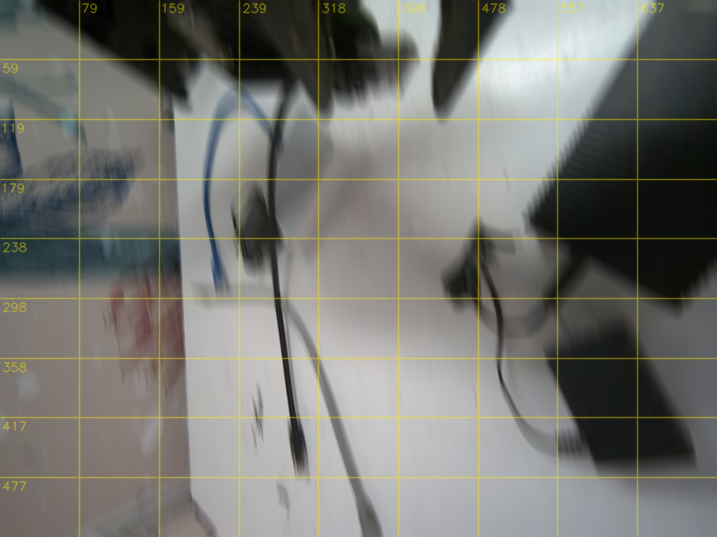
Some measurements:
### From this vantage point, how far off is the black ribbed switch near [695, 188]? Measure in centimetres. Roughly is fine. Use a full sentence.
The estimated depth of the black ribbed switch near [695, 188] from the camera is 10 centimetres.

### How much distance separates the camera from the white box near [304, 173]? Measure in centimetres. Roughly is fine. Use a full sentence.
The camera is separated from the white box near [304, 173] by 27 centimetres.

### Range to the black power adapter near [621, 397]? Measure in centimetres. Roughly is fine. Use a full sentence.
Seen from the camera, the black power adapter near [621, 397] lies at a depth of 11 centimetres.

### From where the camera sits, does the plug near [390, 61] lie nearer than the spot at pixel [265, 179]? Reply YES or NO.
YES

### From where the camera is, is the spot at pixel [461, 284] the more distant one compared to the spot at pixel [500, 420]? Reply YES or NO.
NO

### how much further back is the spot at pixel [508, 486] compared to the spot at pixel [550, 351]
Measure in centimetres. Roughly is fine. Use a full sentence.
Along the optical axis, the spot at pixel [508, 486] is offset behind the spot at pixel [550, 351] by 4 centimetres.

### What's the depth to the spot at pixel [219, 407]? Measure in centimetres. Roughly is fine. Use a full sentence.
Looking through the camera, the spot at pixel [219, 407] is about 48 centimetres away.

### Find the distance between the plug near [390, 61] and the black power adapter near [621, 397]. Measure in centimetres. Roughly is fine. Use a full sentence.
The 3D distance between the plug near [390, 61] and the black power adapter near [621, 397] comes to 15 centimetres.

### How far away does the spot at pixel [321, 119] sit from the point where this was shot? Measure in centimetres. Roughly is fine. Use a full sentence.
The z-distance from the camera to the spot at pixel [321, 119] is 29 centimetres.

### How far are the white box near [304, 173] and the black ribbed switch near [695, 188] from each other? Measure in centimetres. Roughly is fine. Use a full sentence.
As the crow flies, the white box near [304, 173] to the black ribbed switch near [695, 188] is 25 centimetres.

